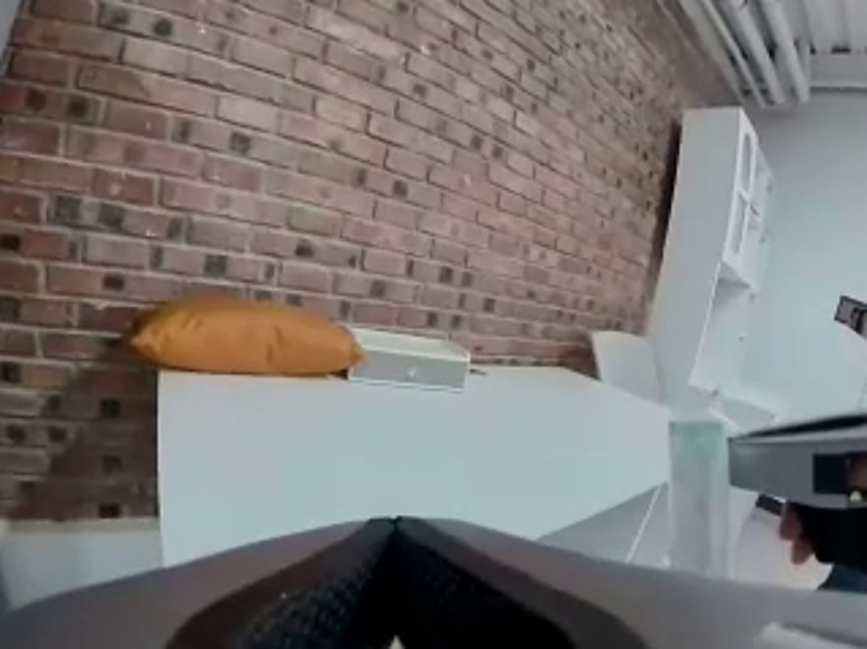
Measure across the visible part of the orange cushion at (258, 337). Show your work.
Real size ≈ 35.7 cm
Edge pixels: (134, 333), (354, 341)
Size in the image = √((354 - 134)² + (341 - 333)²) = 220 px
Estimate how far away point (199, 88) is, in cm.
64.6
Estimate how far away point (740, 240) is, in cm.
154.9
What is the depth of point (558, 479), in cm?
53.5
